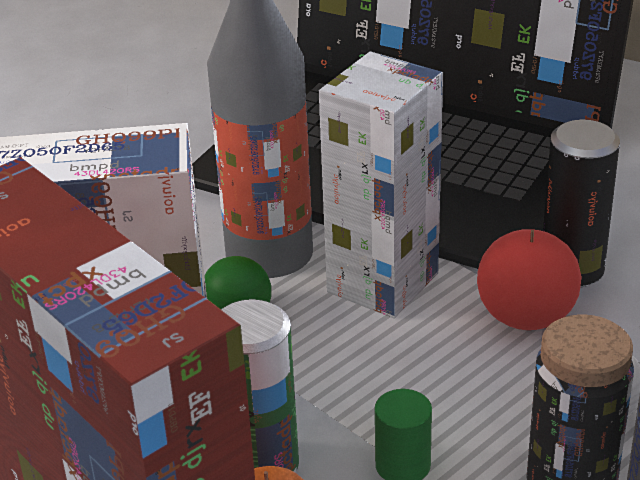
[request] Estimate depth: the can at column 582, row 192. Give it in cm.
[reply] 101 centimetres.
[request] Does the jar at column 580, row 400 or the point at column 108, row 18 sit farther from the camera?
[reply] I think the point at column 108, row 18.
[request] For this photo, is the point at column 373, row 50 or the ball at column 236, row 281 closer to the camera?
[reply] I'd say the ball at column 236, row 281.
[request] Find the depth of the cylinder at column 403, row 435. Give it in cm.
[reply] Somewhere near 87 centimetres.
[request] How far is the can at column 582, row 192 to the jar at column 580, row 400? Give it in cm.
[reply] Close to 25 centimetres.
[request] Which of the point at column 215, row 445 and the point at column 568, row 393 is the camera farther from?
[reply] The more distant is the point at column 568, row 393.
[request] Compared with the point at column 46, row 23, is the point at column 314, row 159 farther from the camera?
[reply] no
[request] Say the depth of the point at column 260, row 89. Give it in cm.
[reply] About 99 centimetres.
